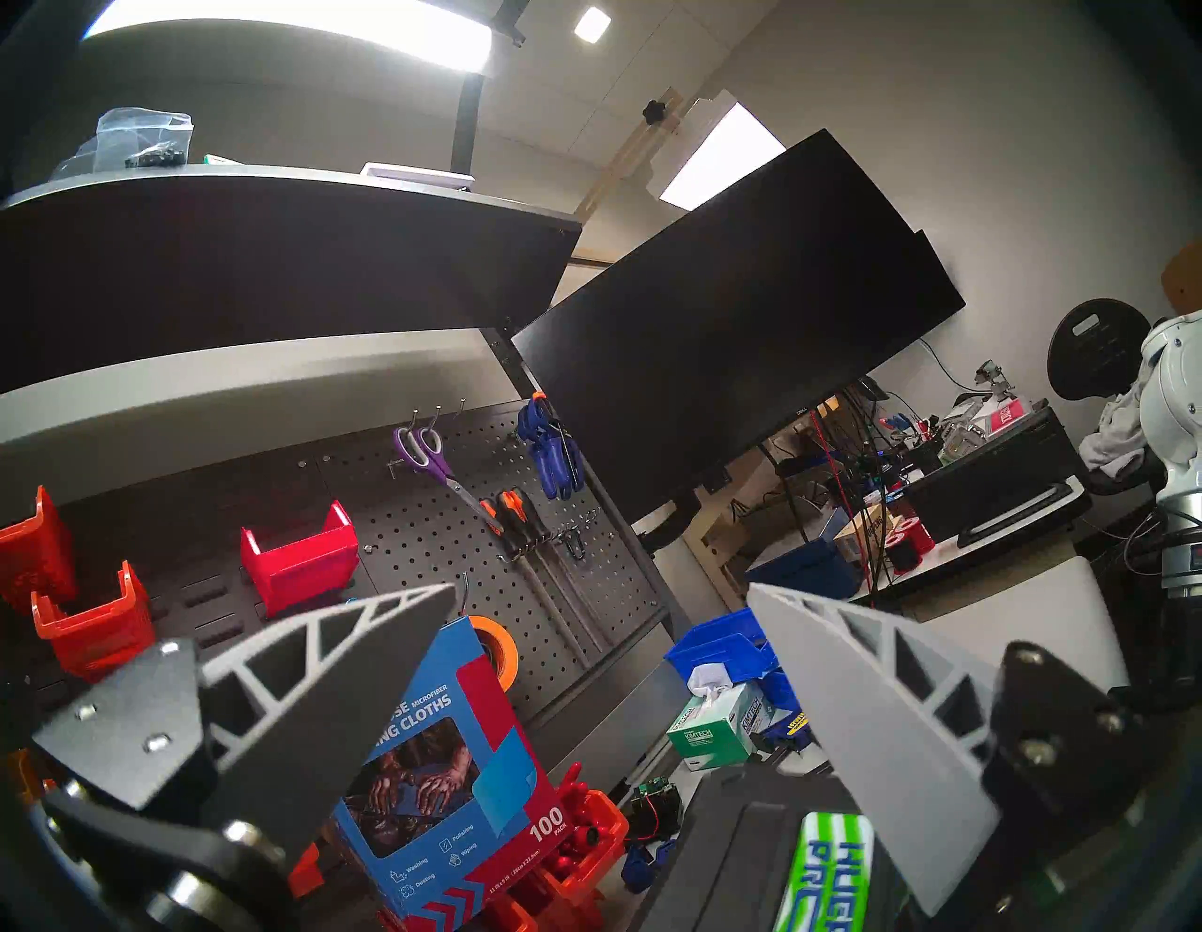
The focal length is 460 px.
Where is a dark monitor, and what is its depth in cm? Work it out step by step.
Location: (735, 339)
Edge pixels: (568, 426), (899, 214)
Span in the image = √((899 - 568)² + (426 - 214)²) = 393 px
Real span ≈ 60.3 cm
Depth = focal length · real span / span in the image = 460 · 60.3 / 393 = 70.6 cm
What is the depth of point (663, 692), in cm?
74.1
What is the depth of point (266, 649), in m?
0.068
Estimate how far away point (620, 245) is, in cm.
180.5
